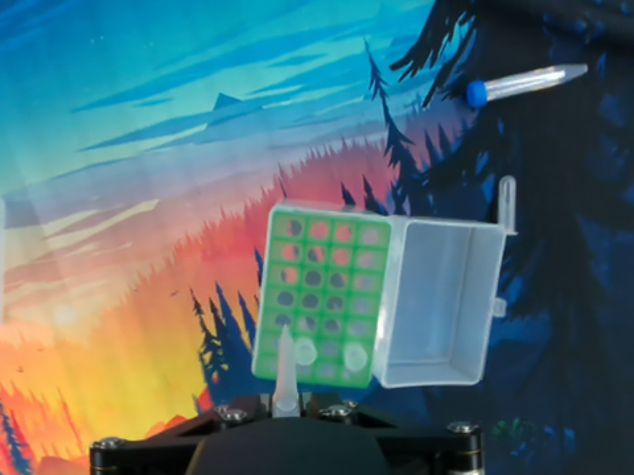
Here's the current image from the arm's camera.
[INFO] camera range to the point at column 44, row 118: 519 millimeters
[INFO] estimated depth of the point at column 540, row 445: 599 millimeters
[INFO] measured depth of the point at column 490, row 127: 547 millimeters
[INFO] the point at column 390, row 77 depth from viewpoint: 535 millimeters
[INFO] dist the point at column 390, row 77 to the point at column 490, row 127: 102 millimeters
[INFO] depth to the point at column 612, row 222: 568 millimeters
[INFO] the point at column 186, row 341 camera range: 559 millimeters
